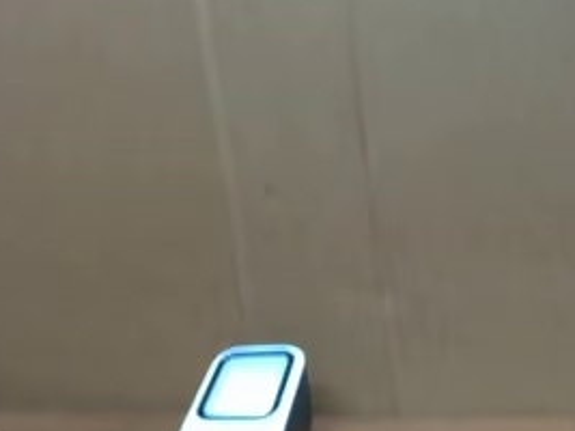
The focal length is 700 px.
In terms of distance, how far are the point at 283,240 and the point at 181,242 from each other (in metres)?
0.112

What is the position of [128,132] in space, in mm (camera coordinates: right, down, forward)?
(-159, -84, 717)

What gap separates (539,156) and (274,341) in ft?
1.022

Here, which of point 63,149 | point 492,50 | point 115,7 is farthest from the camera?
point 63,149

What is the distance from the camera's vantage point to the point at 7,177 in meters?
0.786

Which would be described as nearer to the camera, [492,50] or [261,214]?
[492,50]

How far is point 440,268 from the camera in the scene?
2.050ft

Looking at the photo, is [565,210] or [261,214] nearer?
[565,210]

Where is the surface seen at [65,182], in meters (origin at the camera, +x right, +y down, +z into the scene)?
(-0.234, -0.035, 0.758)

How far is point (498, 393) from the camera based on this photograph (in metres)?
0.626

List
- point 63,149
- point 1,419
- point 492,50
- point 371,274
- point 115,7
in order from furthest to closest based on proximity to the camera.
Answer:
point 1,419, point 63,149, point 115,7, point 371,274, point 492,50

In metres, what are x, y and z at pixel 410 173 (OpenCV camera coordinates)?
(0.110, -0.037, 0.619)

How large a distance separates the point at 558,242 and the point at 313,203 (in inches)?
8.75

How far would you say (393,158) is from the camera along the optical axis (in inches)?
24.46

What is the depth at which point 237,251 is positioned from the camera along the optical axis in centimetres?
69.6

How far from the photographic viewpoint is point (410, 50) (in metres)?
0.597

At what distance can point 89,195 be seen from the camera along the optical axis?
0.750 metres

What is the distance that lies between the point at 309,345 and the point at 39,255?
324 mm

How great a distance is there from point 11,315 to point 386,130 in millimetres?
493

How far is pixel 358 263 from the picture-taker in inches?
25.70

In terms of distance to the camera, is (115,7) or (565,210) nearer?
(565,210)

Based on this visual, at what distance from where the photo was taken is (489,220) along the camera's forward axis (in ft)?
1.970

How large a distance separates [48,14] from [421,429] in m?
0.549
